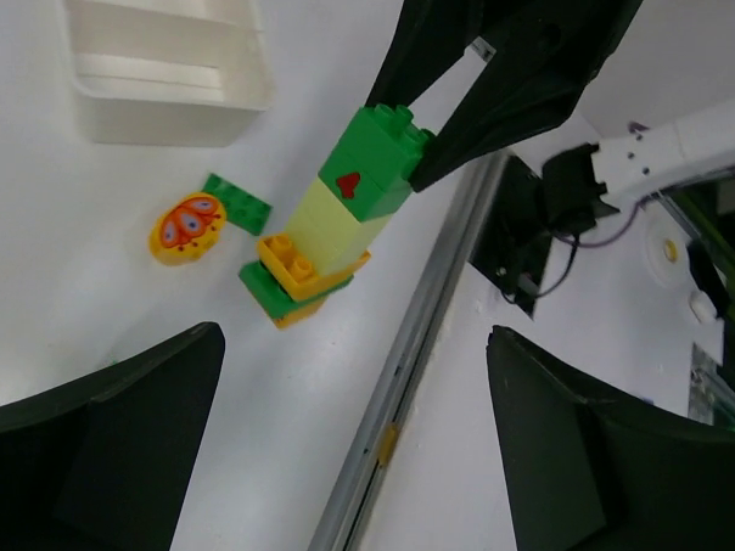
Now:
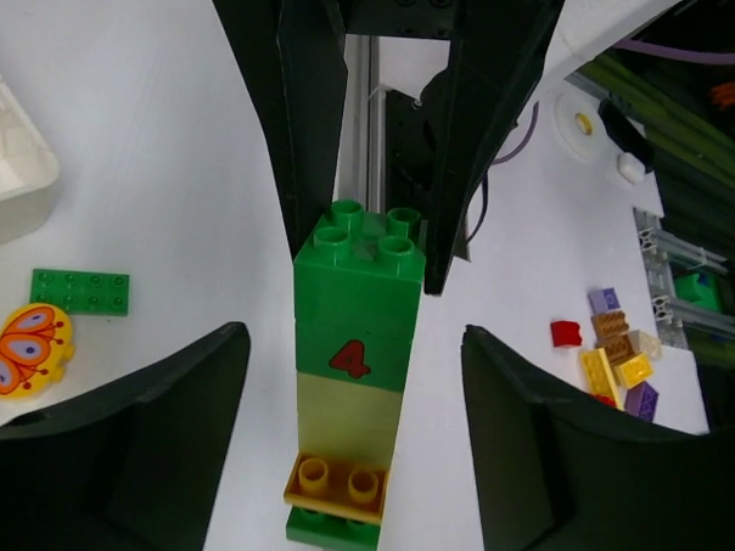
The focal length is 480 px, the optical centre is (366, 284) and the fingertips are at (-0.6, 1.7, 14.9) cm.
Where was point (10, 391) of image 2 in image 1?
[169, 247]
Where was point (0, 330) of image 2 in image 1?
[180, 201]
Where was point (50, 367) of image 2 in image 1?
[200, 244]
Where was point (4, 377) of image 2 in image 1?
[169, 235]
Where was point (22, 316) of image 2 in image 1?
[196, 199]
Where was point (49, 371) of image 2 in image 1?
[198, 246]
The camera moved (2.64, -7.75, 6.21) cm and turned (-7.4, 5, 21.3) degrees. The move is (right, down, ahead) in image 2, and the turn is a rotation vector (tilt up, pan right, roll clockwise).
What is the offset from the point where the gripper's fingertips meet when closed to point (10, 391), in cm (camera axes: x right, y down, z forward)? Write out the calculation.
In image 1: (169, 247)
Lens distortion: small
Without the rotation = (169, 247) rotated by (7.4, -5, -21.3) degrees = (105, 269)
Disparity in y = 269 − 391 = -122 px
Pixels from centre = 269 − 284 = -15 px
Depth = (focal length × move down − pixels from centre × move ahead) ÷ disparity = (480 × (-7.75) − (-15) × 6.21) ÷ (-122) = (-3720 − (-93.15)) ÷ (-122) = -3626.85 ÷ (-122) = 29.7 cm
Right of the camera ≈ -22.4 cm
Down from the camera ≈ 6.8 cm
From the fingertips = (right, down, depth) − fingertips = (-22.4, 6.8, 29.7) − (-0.6, 1.7, 14.9) = (-21.8, 5.1, 14.8) cm
If I closed now, would that point be between the fingertips? no
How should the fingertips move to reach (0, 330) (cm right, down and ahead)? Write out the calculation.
In image 1: (180, 201)
Lens distortion: small
Without the rotation = (180, 201) rotated by (7.4, -5, -21.3) degrees = (95, 219)
Disparity in y = 219 − 330 = -111 px
Pixels from centre = 219 − 284 = -65 px
Depth = (focal length × move down − pixels from centre × move ahead) ÷ disparity = (480 × (-7.75) − (-65) × 6.21) ÷ (-111) = (-3720 − (-403.65)) ÷ (-111) = -3316.35 ÷ (-111) = 29.9 cm
Right of the camera ≈ -23.1 cm
Down from the camera ≈ 2.9 cm
From the fingertips = (right, down, depth) − fingertips = (-23.1, 2.9, 29.9) − (-0.6, 1.7, 14.9) = (-22.5, 1.2, 15.0) cm
If I closed now, would that point be between the fingertips? no
